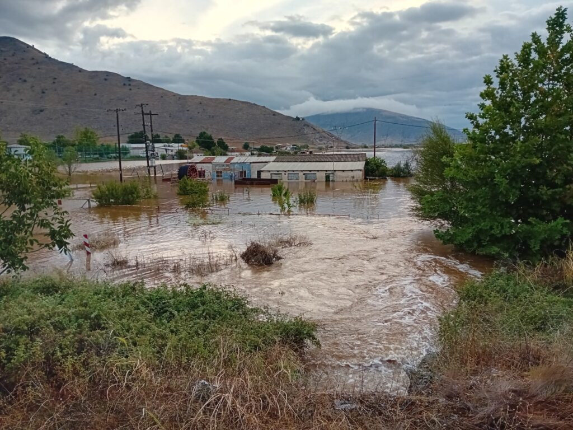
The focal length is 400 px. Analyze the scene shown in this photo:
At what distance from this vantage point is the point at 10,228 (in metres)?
8.26

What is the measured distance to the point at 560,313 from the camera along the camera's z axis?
722 centimetres

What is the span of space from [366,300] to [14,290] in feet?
26.7

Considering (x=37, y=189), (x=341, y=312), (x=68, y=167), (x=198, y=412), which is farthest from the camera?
(x=68, y=167)

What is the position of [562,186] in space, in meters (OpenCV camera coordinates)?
(8.50, -0.89, 12.45)

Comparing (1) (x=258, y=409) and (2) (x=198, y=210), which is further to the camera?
(2) (x=198, y=210)

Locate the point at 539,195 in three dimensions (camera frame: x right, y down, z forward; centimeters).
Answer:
(784, -60, 1254)

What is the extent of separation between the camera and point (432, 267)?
1427 centimetres

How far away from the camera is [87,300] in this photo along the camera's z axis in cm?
681

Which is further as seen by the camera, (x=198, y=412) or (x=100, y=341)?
(x=100, y=341)

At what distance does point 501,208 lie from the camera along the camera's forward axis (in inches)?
526

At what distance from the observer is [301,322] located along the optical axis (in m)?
7.57

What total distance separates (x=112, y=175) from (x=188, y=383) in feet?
192

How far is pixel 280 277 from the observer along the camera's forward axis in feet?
42.1

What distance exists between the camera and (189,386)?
461 centimetres

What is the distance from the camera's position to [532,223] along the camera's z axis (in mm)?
12531

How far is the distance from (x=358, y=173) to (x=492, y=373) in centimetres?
4624

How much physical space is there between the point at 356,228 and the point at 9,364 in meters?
17.8

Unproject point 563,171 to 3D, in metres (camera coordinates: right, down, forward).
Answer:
(8.27, -1.29, 12.06)

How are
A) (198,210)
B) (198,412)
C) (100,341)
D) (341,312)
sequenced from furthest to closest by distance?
(198,210)
(341,312)
(100,341)
(198,412)

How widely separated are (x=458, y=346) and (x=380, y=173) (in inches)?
1942

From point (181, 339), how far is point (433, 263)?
11.0 meters

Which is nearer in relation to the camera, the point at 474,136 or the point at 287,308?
the point at 287,308
